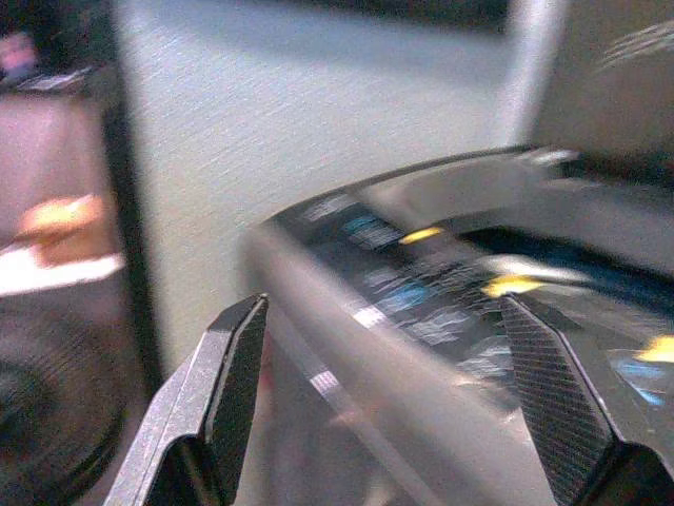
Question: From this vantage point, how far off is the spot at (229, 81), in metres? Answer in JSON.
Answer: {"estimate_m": 0.465}

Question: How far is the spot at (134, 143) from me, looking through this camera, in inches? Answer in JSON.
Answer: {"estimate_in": 17.9}

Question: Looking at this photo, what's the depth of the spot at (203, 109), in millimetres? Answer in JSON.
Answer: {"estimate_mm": 465}

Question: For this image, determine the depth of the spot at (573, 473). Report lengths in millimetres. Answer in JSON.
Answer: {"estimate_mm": 79}

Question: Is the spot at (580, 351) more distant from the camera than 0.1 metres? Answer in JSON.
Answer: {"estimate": false}

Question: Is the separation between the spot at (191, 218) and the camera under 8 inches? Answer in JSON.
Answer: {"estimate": false}

